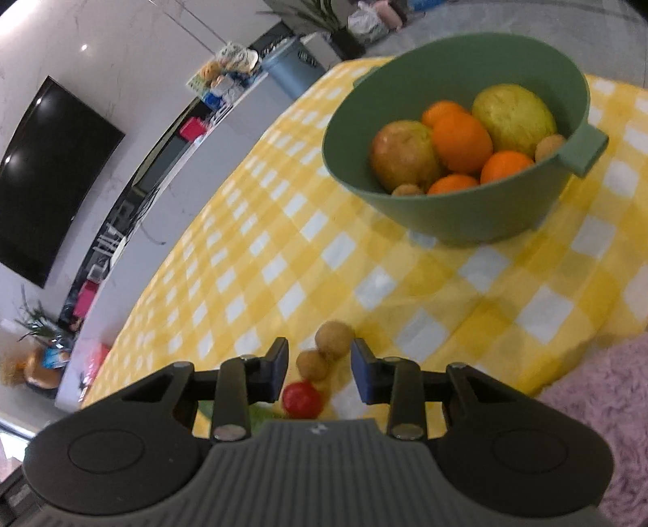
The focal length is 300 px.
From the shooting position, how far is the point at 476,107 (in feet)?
0.559

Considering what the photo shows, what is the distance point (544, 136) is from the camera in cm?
13.8

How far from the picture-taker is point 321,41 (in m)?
1.362

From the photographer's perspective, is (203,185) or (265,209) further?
(203,185)

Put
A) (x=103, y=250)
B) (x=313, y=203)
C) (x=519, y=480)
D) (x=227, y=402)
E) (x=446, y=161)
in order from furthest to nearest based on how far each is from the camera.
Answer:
(x=103, y=250) → (x=313, y=203) → (x=446, y=161) → (x=227, y=402) → (x=519, y=480)

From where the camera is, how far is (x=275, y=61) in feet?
3.903

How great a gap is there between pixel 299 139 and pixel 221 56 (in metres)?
1.508

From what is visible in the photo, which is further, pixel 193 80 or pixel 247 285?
pixel 193 80

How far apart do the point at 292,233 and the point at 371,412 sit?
0.205 metres

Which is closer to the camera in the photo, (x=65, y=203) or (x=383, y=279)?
(x=383, y=279)

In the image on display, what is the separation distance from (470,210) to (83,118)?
73.95 inches

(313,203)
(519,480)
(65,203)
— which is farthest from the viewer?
(65,203)

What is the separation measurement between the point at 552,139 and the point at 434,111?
0.346 ft

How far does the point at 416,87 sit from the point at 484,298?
0.190 meters

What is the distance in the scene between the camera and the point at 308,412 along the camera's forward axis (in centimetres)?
19.3

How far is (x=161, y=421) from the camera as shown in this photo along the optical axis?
0.056m

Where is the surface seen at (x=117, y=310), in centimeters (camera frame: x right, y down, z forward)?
(-125.0, 22.4, 157.3)

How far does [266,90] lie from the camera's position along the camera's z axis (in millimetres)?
1387

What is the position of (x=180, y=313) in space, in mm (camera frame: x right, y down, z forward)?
(-203, 57, 408)

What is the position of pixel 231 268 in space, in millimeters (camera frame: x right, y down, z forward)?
(-110, -7, 369)

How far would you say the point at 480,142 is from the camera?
158mm

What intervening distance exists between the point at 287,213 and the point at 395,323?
0.202 m

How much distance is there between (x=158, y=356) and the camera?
371 millimetres
